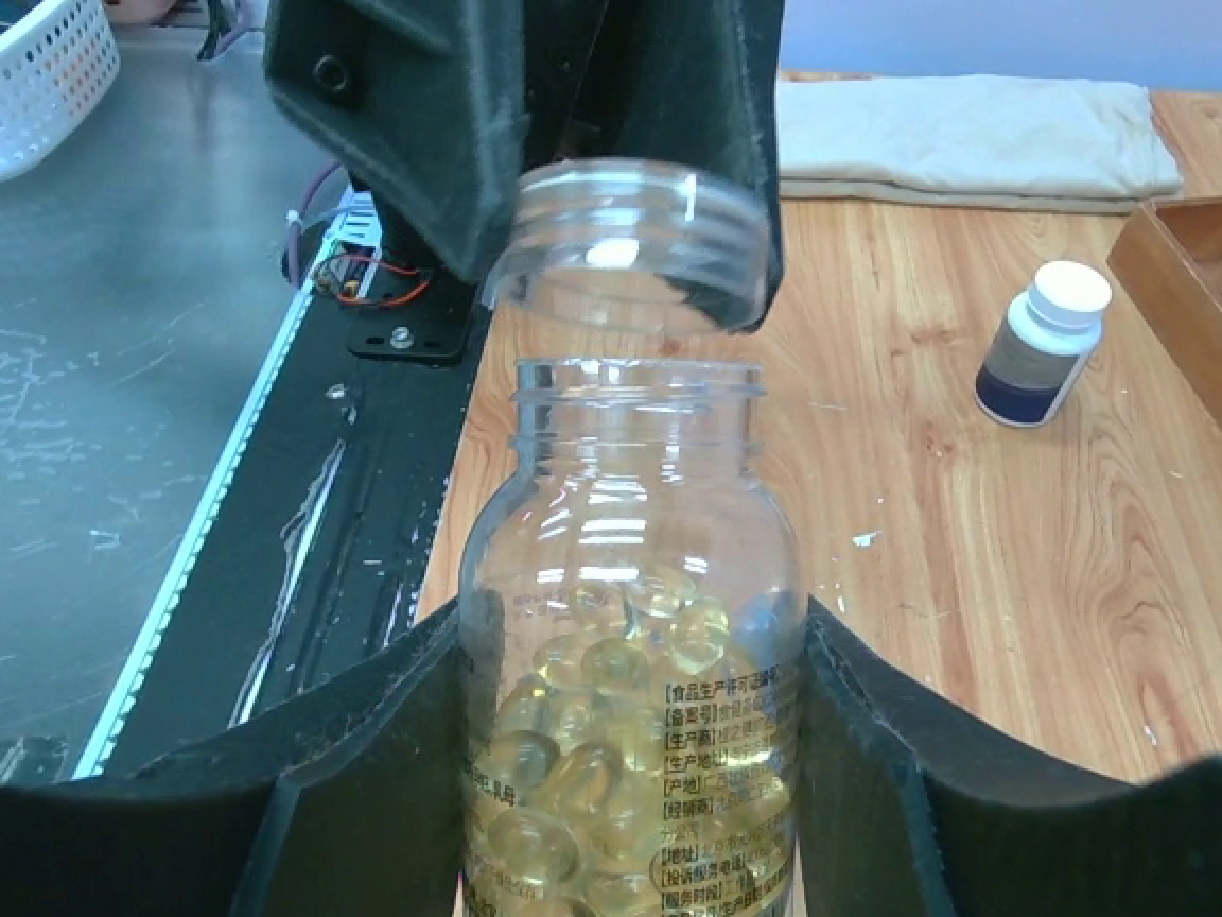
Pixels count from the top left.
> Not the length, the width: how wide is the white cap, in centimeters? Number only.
3.7
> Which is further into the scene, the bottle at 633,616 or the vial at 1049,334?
vial
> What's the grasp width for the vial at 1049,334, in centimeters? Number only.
4.9
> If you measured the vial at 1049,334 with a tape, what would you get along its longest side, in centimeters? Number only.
9.5
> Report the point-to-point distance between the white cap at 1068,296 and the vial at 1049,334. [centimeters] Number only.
2.1
